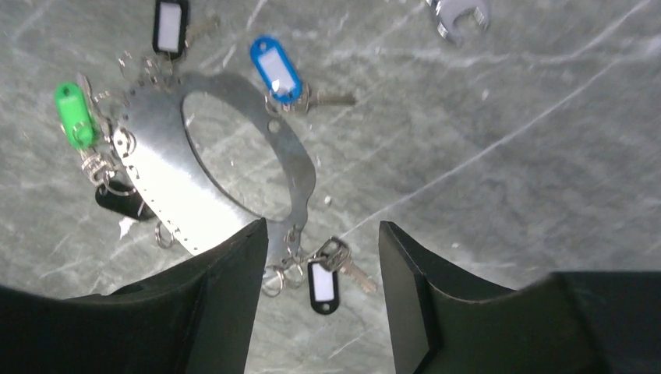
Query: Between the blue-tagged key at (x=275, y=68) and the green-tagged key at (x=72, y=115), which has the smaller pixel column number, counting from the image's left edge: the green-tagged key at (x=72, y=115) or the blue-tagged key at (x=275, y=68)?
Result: The green-tagged key
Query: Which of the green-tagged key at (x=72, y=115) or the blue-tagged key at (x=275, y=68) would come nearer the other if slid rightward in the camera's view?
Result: The green-tagged key
